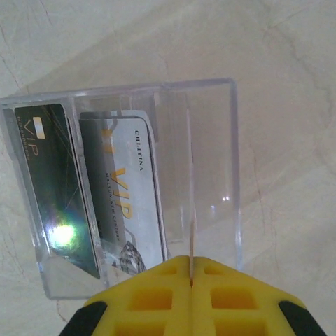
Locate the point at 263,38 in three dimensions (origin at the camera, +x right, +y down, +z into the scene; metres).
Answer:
(0.058, -0.078, 0.161)

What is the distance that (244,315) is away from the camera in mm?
57

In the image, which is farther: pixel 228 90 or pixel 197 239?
pixel 197 239

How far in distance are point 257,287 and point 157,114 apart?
12.3 cm

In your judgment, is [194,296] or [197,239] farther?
[197,239]

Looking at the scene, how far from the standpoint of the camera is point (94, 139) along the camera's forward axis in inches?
5.45

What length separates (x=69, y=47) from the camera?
0.518 ft

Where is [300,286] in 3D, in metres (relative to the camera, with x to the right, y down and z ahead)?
(0.105, 0.094, 0.210)

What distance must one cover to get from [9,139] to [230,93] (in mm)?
136

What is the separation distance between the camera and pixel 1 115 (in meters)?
0.17

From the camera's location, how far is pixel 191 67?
164 millimetres

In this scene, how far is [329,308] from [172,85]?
21.9 centimetres

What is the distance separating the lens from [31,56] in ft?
0.52

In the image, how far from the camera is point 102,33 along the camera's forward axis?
15.7cm

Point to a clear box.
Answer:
[211,140]

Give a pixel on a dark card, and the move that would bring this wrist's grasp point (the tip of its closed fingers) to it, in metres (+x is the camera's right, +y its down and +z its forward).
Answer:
(54,182), offset (-0.066, -0.028, 0.053)

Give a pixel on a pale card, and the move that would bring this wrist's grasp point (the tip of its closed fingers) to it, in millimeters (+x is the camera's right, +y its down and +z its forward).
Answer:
(131, 189), offset (-25, -25, 39)

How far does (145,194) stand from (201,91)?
7.9 cm

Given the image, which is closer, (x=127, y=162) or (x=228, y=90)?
(x=127, y=162)

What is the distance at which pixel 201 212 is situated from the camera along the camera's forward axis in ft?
0.62
